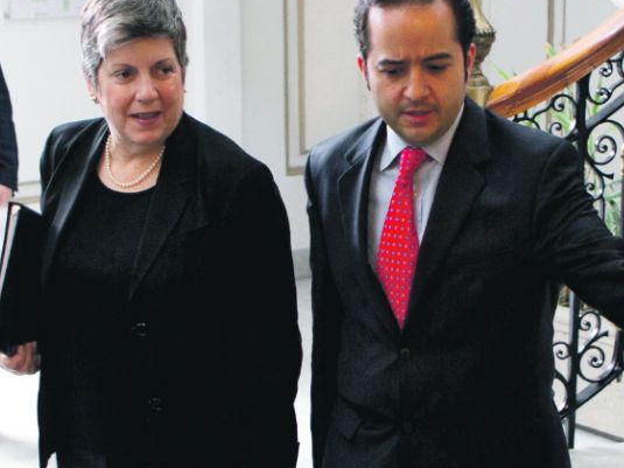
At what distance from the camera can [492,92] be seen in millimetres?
3549

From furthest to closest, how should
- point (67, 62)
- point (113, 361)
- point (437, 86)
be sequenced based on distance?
point (67, 62)
point (113, 361)
point (437, 86)

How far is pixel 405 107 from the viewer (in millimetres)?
1998

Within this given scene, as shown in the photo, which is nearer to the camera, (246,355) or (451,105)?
(451,105)

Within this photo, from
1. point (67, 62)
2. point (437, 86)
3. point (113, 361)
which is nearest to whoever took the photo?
point (437, 86)

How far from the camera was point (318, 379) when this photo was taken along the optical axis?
2.29 m

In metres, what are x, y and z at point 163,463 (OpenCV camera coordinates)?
(-0.27, 0.43, 2.38)

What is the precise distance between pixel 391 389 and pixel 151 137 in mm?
640

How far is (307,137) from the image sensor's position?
8.43m

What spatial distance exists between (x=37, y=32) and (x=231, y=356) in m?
4.95

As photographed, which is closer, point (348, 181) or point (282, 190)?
point (348, 181)

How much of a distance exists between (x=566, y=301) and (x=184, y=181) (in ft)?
12.3

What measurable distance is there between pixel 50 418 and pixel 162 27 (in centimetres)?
79

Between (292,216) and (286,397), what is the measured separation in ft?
19.5

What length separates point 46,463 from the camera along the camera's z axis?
102 inches

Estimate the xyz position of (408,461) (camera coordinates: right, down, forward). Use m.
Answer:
(0.16, 0.38, 2.12)

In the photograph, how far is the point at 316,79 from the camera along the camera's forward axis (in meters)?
8.38

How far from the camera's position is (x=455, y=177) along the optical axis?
6.83ft

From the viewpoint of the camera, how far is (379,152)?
7.20ft

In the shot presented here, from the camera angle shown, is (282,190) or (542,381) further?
(282,190)

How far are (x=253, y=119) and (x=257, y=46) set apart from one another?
465mm

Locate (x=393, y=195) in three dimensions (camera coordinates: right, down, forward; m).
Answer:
(0.14, -0.06, 2.13)

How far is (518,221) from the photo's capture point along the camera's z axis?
2013 mm
